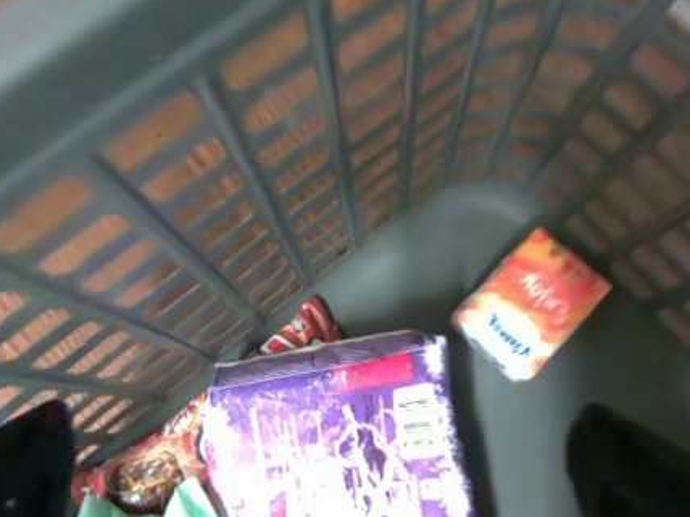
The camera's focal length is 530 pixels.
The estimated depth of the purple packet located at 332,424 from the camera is 25cm.
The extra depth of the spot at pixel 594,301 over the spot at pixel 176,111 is 17cm.
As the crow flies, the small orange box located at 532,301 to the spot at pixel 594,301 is 3cm.
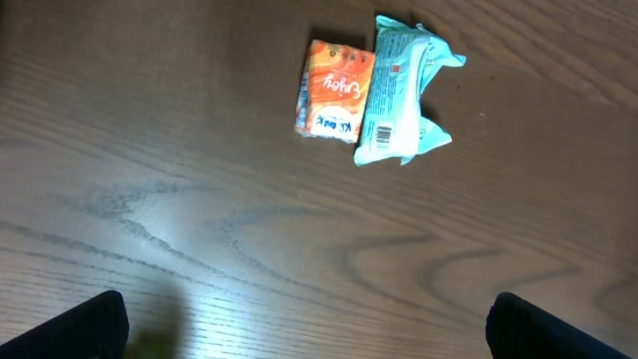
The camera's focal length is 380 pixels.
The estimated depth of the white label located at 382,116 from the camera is 32cm.
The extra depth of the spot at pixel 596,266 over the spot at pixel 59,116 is 16cm.
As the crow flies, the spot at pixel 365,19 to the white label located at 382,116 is 9cm.
